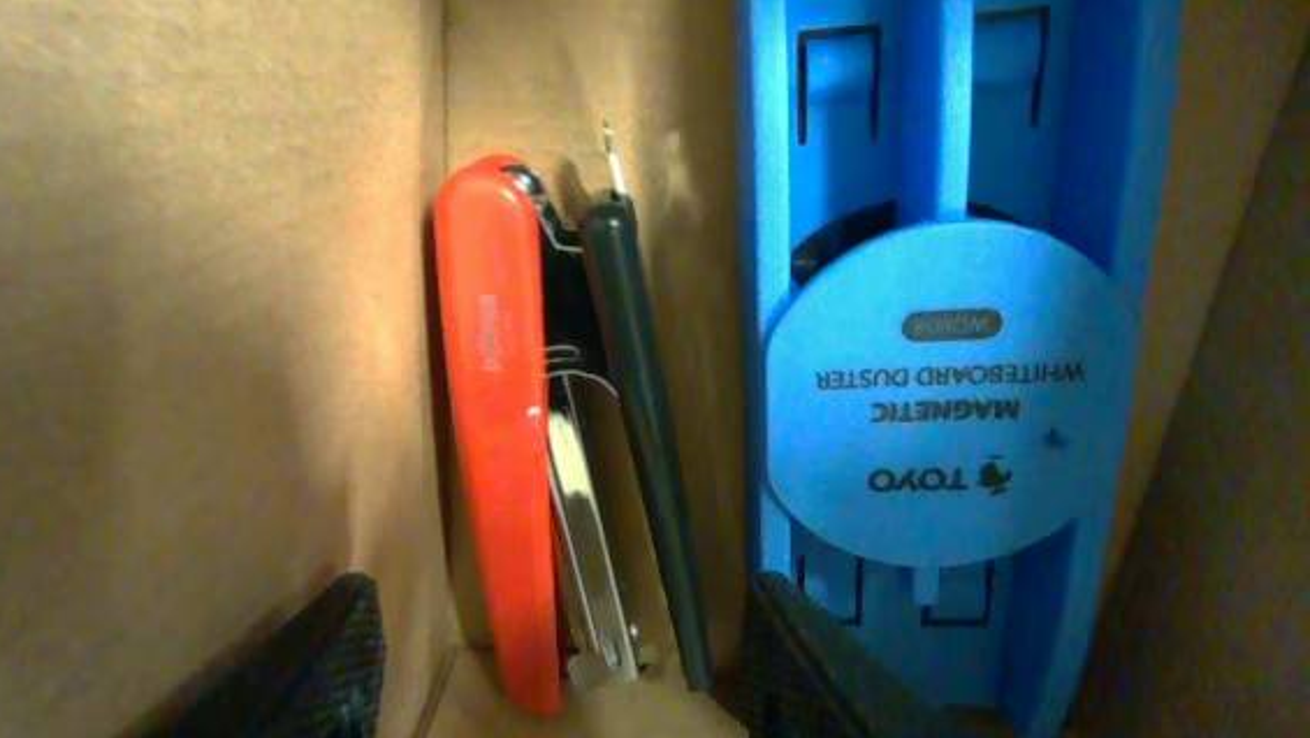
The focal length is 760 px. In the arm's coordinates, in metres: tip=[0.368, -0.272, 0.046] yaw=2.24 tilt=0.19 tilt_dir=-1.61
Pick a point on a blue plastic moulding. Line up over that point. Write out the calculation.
Blue plastic moulding: pixel (956, 70)
Going straight down, the gripper lands at: (593, 473)
Gap right in the picture ≈ 0.046 m
Gap up in the picture ≈ 0.064 m
Picture right, in the arm's axes = (cos(yaw), sin(yaw)) = (cos(2.24), sin(2.24)) = (-0.620, 0.784)
Picture up, in the arm's axes = (-sin(yaw), cos(yaw)) = (-0.784, -0.620)
Move = gap right * picture right + gap up * picture up = 0.046 * (-0.620, 0.784) + 0.064 * (-0.784, -0.620) = (-0.079, -0.004) m
Target = tip + move = (0.368, -0.272) + (-0.079, -0.004) = (0.289, -0.276) m
Length of the move = sqrt((-0.079)^2 + (-0.004)^2) = 0.079 m
Lined up before the move (within 0.02 m)? 0.079 >= 0.02, so no
